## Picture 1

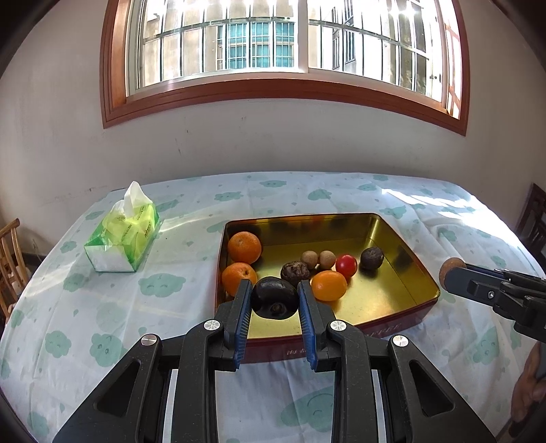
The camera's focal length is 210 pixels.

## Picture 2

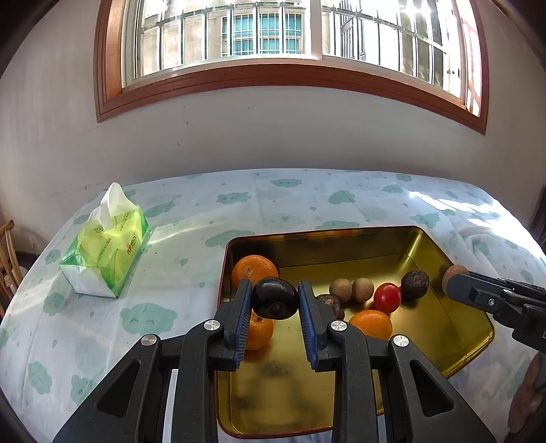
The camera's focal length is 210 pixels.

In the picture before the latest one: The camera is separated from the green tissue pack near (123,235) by 10.0 in.
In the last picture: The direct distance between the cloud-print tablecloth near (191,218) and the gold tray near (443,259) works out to 14.4 in.
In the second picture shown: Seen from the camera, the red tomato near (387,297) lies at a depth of 6.8 in.
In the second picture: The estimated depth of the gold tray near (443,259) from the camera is 7.0 in.
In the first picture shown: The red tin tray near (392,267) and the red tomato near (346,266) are 3.4 in apart.
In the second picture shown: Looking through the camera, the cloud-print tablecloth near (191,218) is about 13.0 in away.
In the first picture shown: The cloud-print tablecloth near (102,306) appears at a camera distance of 7.9 in.
